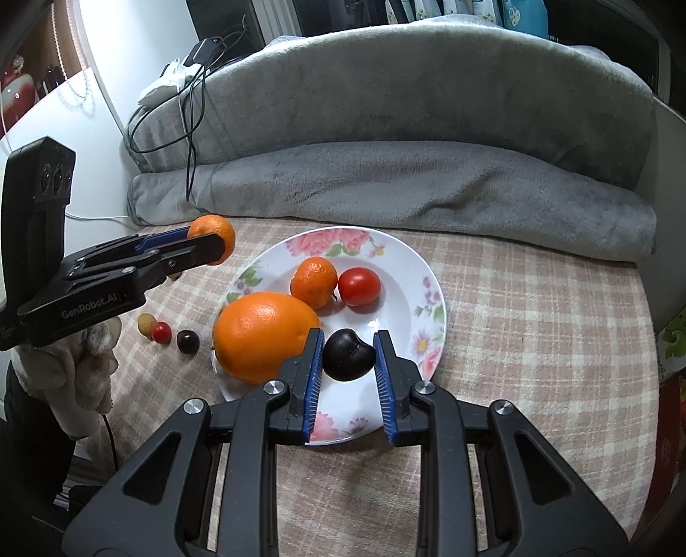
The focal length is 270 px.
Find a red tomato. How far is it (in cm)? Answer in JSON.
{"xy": [359, 285], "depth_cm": 19.8}
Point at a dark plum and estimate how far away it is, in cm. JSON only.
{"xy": [347, 354], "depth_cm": 10.7}
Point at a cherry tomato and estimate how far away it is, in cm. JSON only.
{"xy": [161, 332], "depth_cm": 22.7}
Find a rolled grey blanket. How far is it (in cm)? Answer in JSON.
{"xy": [386, 188], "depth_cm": 25.8}
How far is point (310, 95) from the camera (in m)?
0.24
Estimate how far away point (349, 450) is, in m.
0.15
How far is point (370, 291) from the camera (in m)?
0.20
